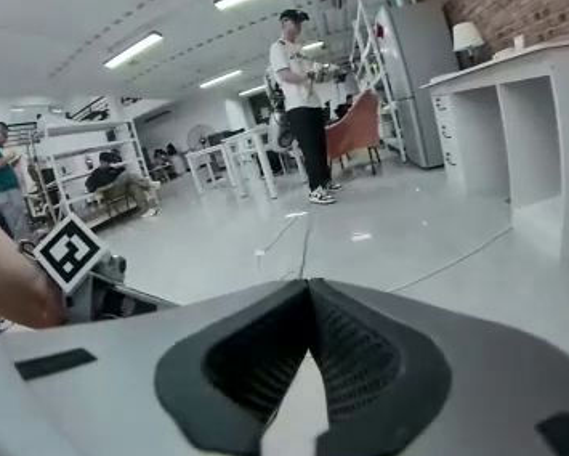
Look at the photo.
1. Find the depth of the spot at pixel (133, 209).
Around 14.7 ft.
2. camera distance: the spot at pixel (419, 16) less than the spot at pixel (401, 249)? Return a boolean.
False
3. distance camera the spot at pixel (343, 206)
Around 6.0 ft.
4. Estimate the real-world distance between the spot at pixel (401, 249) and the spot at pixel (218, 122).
Around 15.3 ft.
